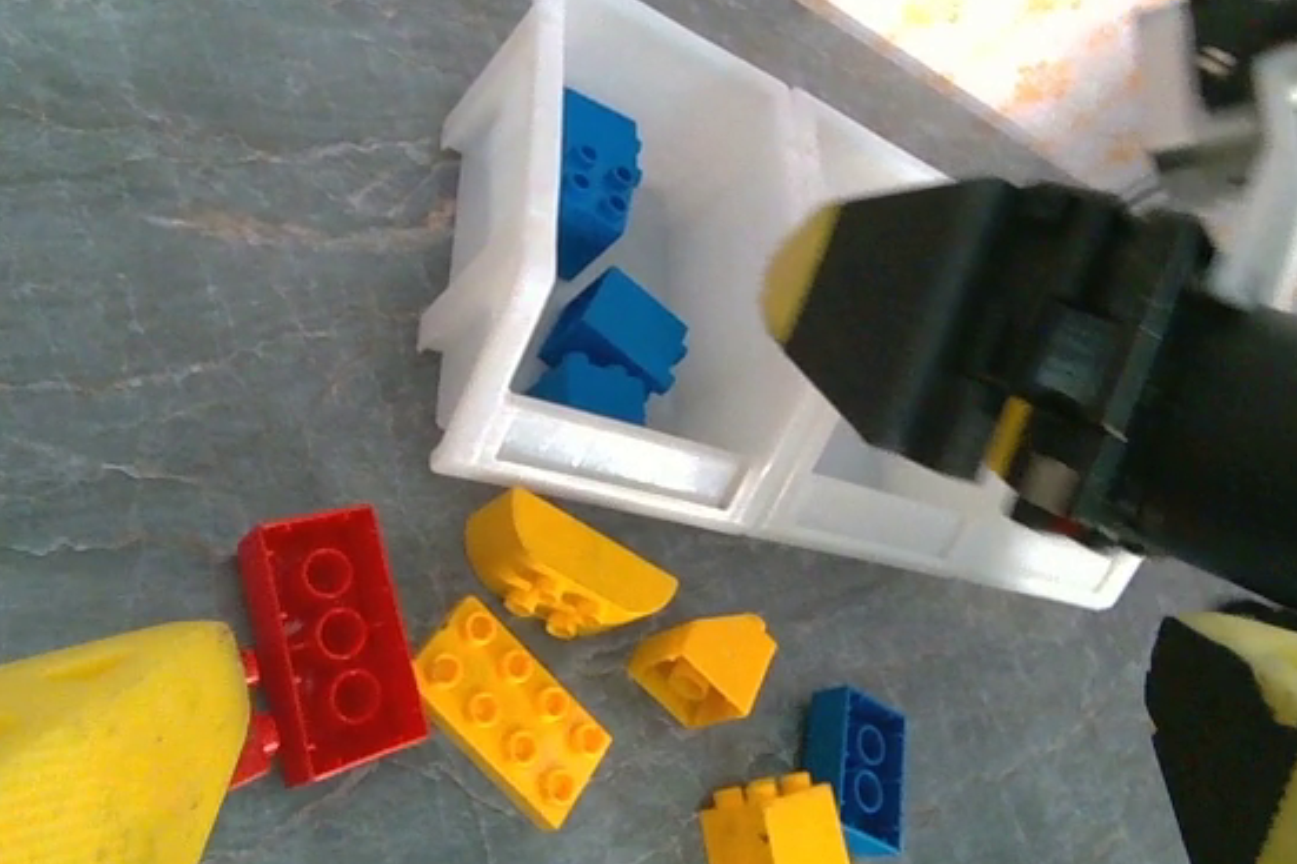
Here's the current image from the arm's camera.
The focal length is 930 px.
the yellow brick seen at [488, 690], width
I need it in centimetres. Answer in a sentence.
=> The physical width of the yellow brick seen at [488, 690] comes out to 3 cm.
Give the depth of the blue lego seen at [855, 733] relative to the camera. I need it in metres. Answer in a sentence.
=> The blue lego seen at [855, 733] lies at roughly 0.33 m from the camera.
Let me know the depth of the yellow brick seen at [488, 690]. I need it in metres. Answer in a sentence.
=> The yellow brick seen at [488, 690] sits 0.27 m from the camera.
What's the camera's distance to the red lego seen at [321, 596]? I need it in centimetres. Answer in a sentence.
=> Looking through the camera, the red lego seen at [321, 596] is about 24 cm away.
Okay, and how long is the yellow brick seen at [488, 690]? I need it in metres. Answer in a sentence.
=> Measured along its longest side, the yellow brick seen at [488, 690] is about 0.06 m.
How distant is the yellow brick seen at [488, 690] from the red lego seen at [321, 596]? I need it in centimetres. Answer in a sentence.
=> From the red lego seen at [321, 596] to the yellow brick seen at [488, 690] it is 6 cm.
